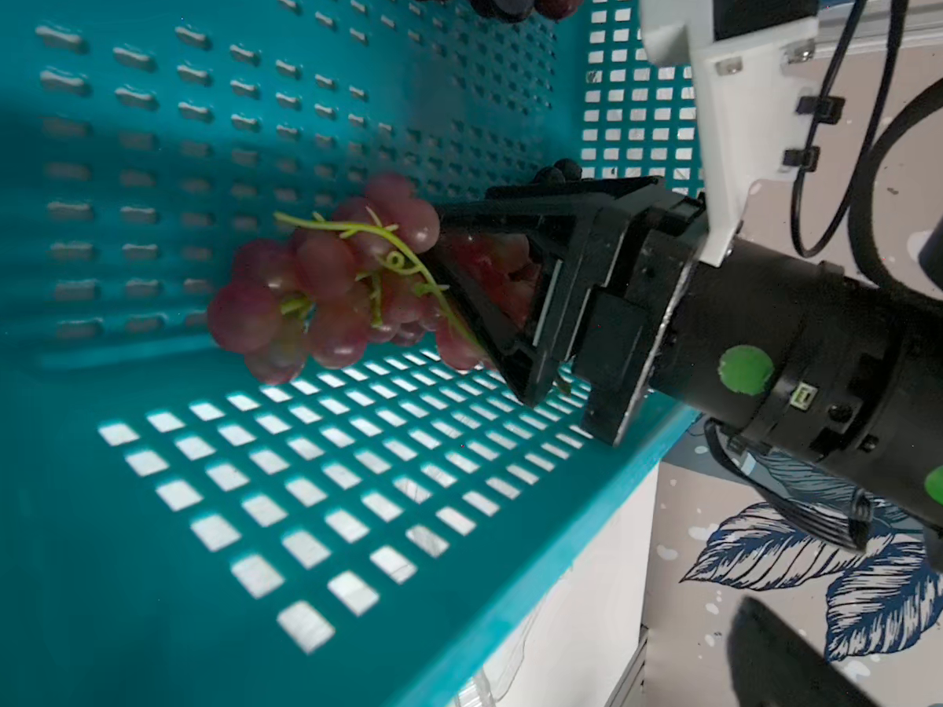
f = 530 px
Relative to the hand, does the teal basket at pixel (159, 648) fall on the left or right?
left
